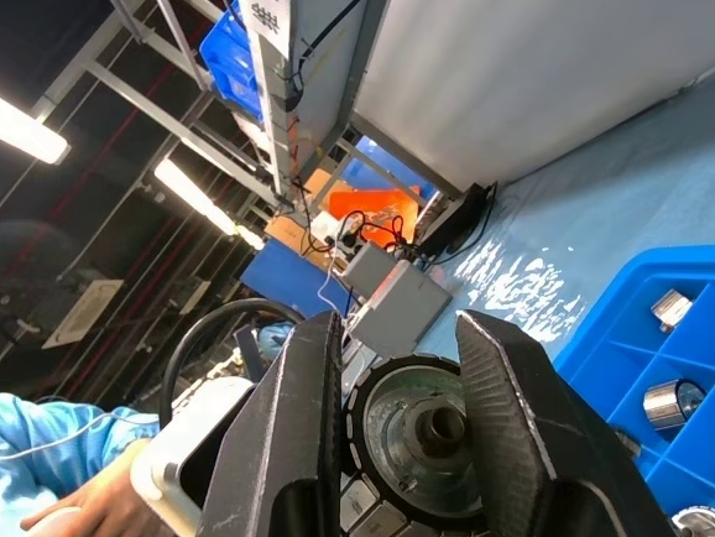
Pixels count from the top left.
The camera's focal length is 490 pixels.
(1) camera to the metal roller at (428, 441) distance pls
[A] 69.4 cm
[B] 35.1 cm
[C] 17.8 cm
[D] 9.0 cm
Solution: D
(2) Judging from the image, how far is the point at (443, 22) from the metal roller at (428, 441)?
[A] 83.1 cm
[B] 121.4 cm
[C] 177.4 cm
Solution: A
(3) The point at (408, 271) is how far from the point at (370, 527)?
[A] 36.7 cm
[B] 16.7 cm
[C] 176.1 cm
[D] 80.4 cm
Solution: D
